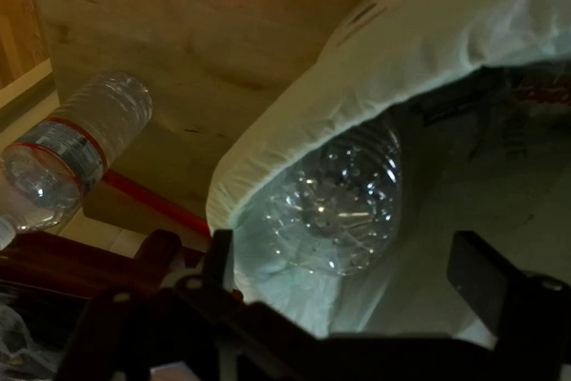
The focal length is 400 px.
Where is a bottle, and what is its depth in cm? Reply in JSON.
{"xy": [39, 178], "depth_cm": 28.5}
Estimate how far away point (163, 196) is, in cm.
49.2
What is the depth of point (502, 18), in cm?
10.6
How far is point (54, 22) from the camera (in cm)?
36.8
